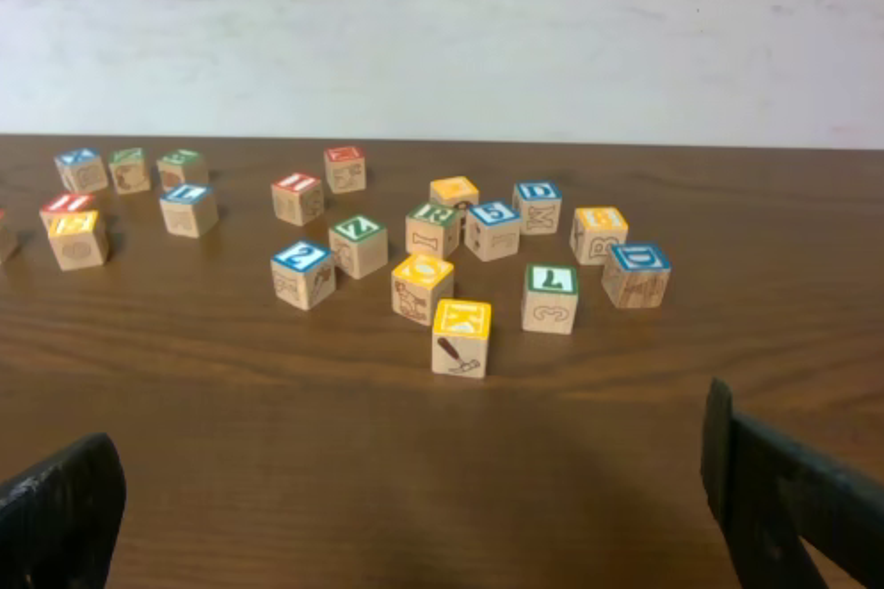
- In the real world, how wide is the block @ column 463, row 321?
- I'd say 3.0 centimeters.
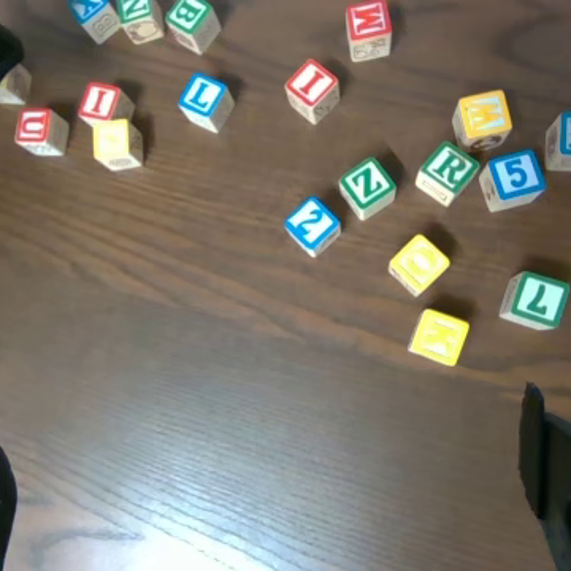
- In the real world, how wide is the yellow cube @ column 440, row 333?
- I'd say 3.1 centimeters.
